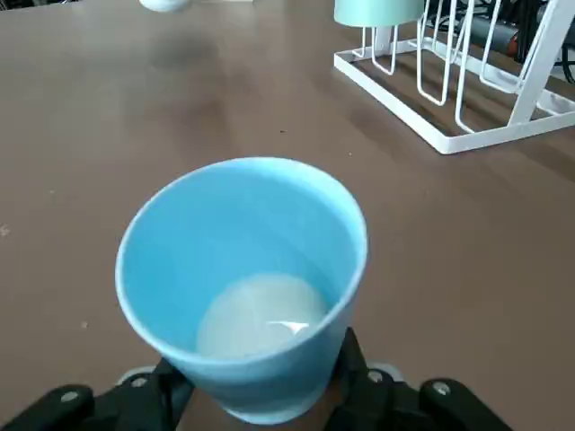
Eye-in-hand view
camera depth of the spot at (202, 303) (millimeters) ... 148
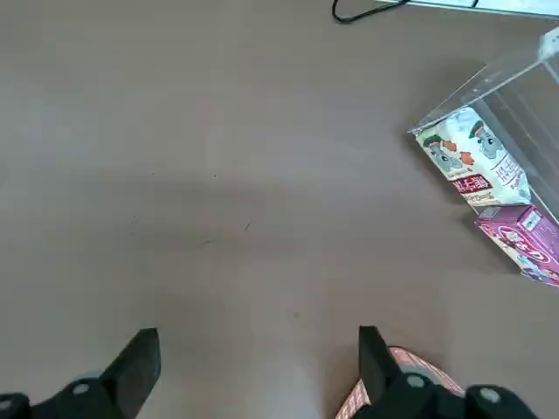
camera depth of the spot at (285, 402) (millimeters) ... 604
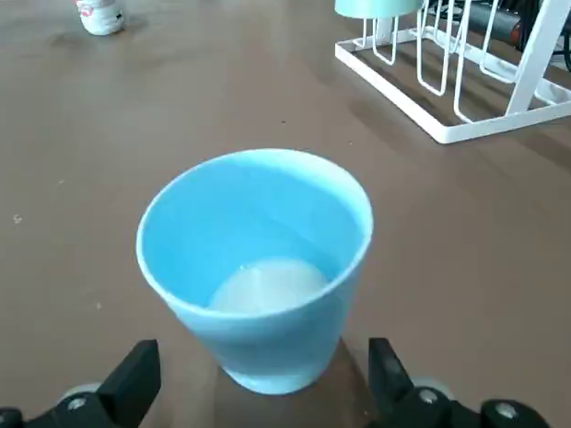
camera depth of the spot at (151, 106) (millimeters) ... 374
